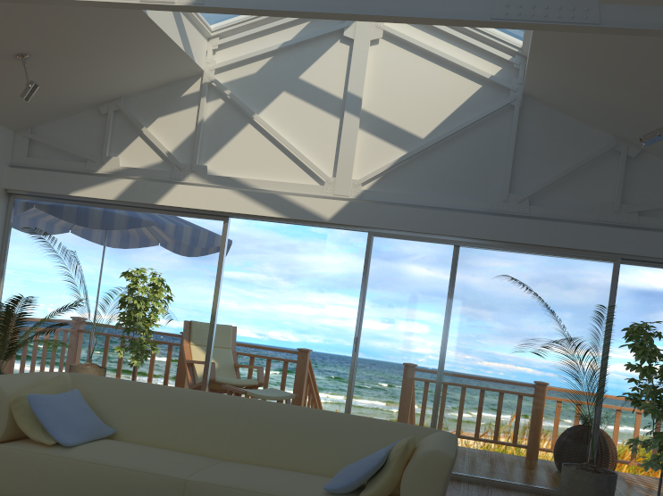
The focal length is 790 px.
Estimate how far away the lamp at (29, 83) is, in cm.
610.6
